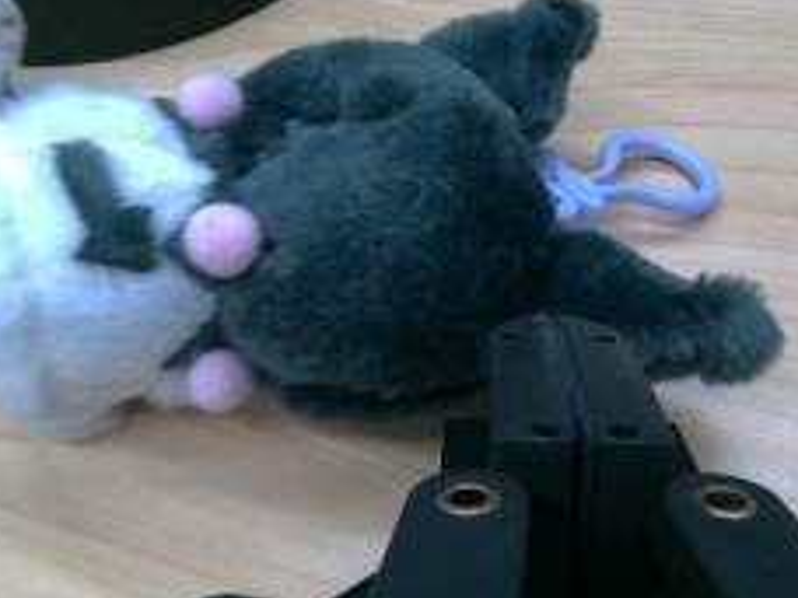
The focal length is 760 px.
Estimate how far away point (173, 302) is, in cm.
11.4
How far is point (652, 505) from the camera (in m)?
0.075
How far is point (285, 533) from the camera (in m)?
0.128
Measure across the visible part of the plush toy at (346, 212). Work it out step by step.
Physical span ≈ 6.1 cm
Edge pixels: (346, 43), (346, 414)
Span in pixels = 414 − 43 = 371 px
